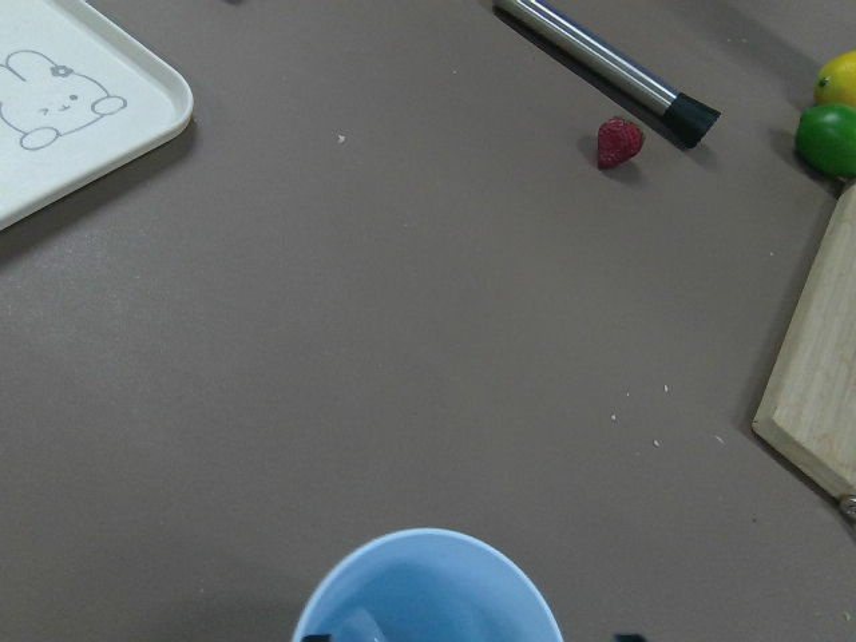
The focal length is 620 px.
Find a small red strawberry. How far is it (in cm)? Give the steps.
Position in the image: (619, 137)
Edges: (598, 143), (642, 143)
Size in pixels = 642 - 598 = 44 px
Actual size ≈ 3.0 cm
Distance = focal length · actual size / size in pixels = 620 · 3.0 / 44 = 42.3 cm
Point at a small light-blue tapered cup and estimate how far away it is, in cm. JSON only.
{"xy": [420, 585], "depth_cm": 20.5}
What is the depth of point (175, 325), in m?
0.278
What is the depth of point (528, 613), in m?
0.182
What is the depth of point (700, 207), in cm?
45.5
